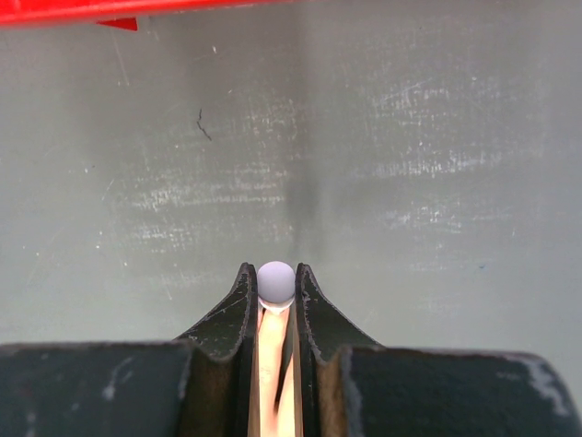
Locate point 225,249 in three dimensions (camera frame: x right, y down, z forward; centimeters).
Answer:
(-3.8, 1.8, 21.0)

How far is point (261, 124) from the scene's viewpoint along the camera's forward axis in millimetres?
182

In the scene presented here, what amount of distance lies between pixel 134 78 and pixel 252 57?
6.2 centimetres

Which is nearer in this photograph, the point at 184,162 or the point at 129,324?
the point at 184,162

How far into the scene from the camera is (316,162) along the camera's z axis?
0.19m

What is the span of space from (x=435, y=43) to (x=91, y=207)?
0.664 feet

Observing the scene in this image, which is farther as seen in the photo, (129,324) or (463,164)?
(129,324)

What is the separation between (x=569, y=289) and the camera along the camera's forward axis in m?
0.19

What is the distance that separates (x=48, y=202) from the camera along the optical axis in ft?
0.70

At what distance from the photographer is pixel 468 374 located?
3.3cm

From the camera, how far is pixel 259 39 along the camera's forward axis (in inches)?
6.62

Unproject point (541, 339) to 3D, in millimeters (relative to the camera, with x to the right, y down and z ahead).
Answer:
(144, 70, 205)

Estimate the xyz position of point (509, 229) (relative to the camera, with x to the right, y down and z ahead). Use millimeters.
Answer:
(113, 5, 185)

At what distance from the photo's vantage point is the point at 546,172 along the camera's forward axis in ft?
0.57

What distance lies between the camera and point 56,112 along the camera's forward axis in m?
0.19

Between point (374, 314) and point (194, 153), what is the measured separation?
138 mm

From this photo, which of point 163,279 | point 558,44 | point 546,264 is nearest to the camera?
point 558,44

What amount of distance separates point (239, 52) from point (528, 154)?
0.478 ft

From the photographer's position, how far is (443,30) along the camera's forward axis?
15.8cm

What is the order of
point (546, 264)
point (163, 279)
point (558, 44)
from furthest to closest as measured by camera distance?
1. point (163, 279)
2. point (546, 264)
3. point (558, 44)

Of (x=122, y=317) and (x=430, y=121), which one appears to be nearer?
(x=430, y=121)

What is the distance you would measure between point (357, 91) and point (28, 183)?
0.20 meters

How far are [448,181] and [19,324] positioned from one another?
29.8 centimetres
